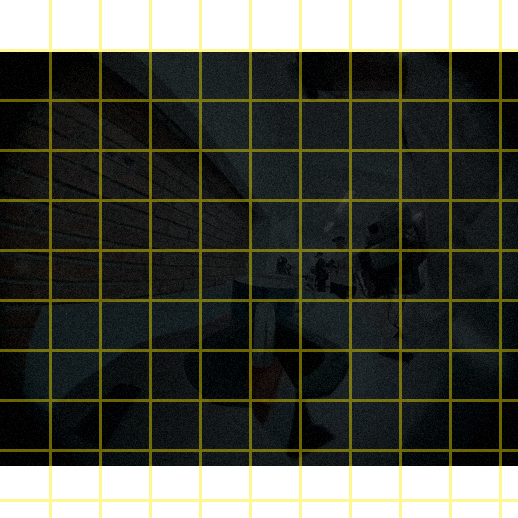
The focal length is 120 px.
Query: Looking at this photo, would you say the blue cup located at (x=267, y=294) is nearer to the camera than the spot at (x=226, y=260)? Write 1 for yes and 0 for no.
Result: 1
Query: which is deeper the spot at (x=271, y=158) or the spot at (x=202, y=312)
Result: the spot at (x=271, y=158)
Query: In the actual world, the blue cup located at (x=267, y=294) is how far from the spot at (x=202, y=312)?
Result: 13.5 inches
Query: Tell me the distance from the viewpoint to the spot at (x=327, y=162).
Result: 43.0 inches
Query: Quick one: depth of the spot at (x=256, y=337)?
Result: 3.6 inches
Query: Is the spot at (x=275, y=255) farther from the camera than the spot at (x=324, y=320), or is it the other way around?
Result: the spot at (x=275, y=255)
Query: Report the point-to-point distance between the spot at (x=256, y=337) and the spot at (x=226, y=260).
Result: 30.1 inches
